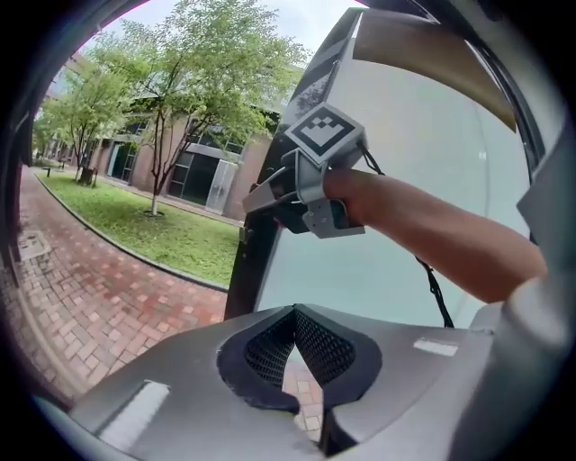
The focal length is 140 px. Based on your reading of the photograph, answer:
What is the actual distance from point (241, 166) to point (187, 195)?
3140mm

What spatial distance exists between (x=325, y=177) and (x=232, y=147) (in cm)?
744.2

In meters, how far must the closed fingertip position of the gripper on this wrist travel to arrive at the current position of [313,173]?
0.116

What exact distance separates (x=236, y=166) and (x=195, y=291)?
617.3 centimetres

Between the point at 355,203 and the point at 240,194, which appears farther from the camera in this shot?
the point at 240,194

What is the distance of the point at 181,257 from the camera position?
1703mm

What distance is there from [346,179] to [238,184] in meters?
6.804

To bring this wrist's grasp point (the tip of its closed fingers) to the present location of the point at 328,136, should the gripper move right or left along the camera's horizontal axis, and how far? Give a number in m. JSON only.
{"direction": "right", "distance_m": 0.033}

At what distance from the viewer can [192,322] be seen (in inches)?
34.95

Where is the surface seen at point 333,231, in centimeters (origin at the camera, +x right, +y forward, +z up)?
(4.8, 14.1, -0.2)

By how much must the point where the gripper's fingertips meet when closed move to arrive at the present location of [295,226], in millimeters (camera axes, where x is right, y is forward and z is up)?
(2, 91, 59)

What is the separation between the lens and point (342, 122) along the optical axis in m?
0.118

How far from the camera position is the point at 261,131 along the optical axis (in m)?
2.856

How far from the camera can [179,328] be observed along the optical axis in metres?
0.775

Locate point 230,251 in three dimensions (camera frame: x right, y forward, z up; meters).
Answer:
(-1.185, 2.621, -0.435)

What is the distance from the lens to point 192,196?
5.848 metres

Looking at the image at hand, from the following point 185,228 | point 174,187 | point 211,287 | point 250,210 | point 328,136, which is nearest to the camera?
point 328,136

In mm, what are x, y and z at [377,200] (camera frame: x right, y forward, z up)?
(85, 115, 29)

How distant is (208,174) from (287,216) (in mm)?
7367

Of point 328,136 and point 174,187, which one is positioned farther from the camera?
point 174,187

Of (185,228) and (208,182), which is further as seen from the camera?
(208,182)

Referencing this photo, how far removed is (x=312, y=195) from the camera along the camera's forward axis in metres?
0.138

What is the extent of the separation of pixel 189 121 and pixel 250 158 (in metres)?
3.266

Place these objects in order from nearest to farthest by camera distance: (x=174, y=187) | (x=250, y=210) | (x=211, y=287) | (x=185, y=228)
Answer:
(x=250, y=210), (x=211, y=287), (x=185, y=228), (x=174, y=187)

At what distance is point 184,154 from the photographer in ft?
17.581

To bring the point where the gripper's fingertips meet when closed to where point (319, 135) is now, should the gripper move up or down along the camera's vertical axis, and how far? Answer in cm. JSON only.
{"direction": "up", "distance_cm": 15.6}

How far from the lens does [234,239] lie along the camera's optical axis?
3477mm
